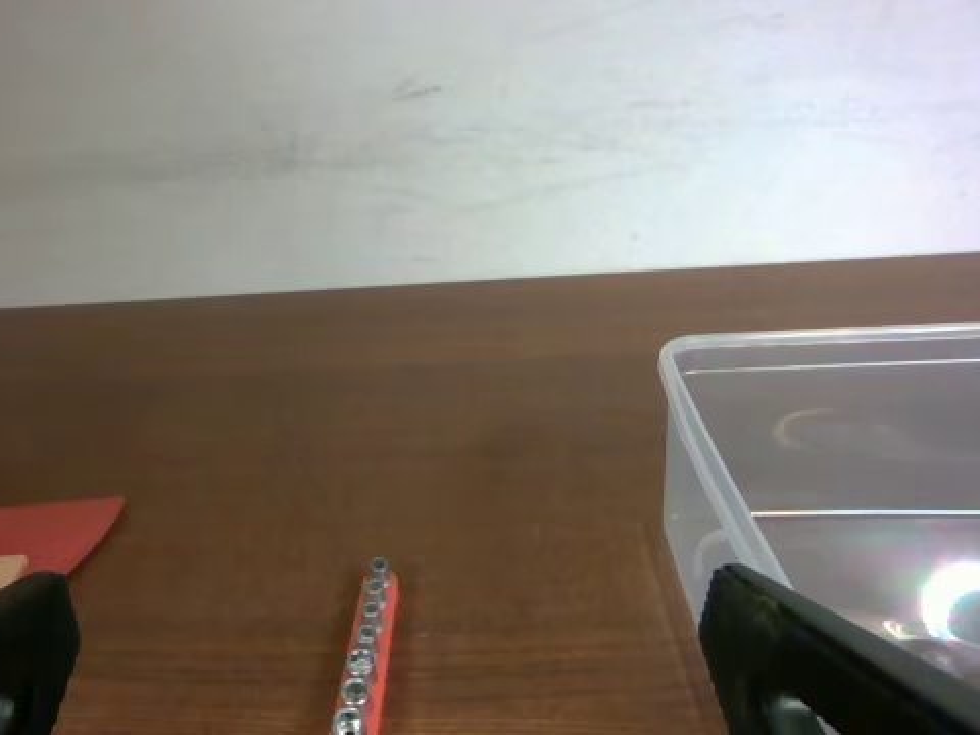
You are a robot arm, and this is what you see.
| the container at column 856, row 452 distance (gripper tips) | 12.4 inches |
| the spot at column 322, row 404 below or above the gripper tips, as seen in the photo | above |
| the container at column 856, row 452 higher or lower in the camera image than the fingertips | higher |
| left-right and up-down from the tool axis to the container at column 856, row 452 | right 8.8 inches, down 4.0 inches |
